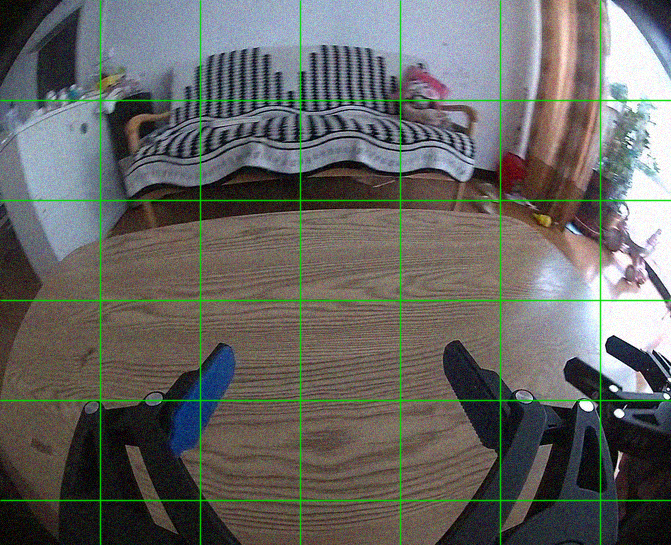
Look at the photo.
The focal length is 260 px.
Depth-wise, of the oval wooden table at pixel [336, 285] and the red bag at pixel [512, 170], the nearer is the oval wooden table.
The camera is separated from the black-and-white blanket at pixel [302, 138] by 915 millimetres.
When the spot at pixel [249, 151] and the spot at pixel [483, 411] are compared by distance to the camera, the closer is the spot at pixel [483, 411].
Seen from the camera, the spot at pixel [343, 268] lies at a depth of 353 millimetres.
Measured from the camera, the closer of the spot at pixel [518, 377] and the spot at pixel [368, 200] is the spot at pixel [518, 377].
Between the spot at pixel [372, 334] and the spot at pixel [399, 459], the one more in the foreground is the spot at pixel [399, 459].
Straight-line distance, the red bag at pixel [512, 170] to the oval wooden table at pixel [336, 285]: 2348 millimetres.
